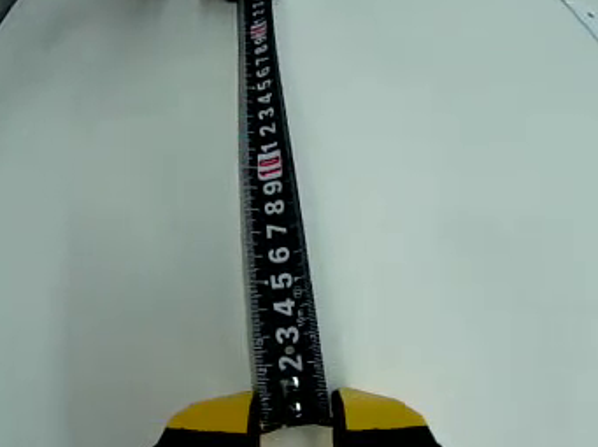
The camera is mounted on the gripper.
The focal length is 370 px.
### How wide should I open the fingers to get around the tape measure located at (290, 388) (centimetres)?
about 2.2 cm

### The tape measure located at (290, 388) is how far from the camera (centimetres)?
about 11.1 cm

